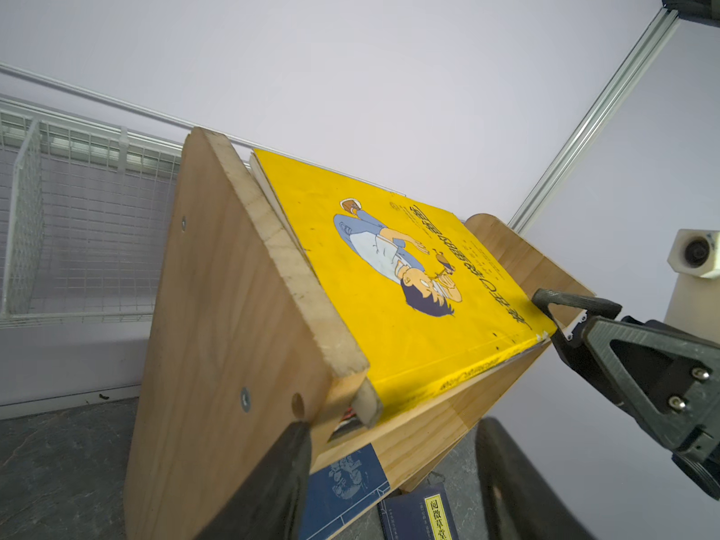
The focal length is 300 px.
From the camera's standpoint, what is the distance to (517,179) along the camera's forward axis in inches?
27.24

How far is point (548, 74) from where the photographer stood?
21.09 inches

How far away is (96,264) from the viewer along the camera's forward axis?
417 mm

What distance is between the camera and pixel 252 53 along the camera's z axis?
341 millimetres

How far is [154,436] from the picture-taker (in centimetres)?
27.1

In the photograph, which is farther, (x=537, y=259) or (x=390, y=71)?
(x=390, y=71)

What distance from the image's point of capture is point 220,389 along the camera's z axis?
0.154 metres

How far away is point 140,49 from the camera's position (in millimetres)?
306

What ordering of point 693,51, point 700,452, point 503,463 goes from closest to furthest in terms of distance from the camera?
point 503,463 → point 700,452 → point 693,51

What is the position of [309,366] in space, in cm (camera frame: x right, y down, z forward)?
(-1.5, 2.8, 9.6)

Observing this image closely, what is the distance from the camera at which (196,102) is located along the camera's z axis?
34.9cm

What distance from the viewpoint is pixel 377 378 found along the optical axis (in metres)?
0.103

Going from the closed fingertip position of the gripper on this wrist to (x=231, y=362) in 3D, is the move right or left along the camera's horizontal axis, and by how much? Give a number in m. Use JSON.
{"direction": "left", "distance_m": 0.065}

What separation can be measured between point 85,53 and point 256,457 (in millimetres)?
365

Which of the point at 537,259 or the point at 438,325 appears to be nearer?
the point at 438,325

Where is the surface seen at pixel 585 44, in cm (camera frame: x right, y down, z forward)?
(42.9, -40.1, 52.9)

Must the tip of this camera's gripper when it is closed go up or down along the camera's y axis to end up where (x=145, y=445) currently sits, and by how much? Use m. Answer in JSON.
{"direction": "down", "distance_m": 0.102}

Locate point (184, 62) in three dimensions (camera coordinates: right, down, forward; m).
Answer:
(-0.176, -0.198, 0.324)

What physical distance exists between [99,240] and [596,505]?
40.11 inches

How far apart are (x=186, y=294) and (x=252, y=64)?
10.78 inches

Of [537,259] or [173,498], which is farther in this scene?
[537,259]

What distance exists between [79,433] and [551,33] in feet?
3.047

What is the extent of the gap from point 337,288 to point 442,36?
445mm

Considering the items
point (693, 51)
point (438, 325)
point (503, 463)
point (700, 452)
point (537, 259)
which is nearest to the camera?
point (503, 463)

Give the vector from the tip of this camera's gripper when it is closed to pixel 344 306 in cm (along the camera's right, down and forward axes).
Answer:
(-1.3, -3.7, 2.4)

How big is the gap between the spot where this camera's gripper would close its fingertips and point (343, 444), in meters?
0.044

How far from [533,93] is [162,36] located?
1.928 feet
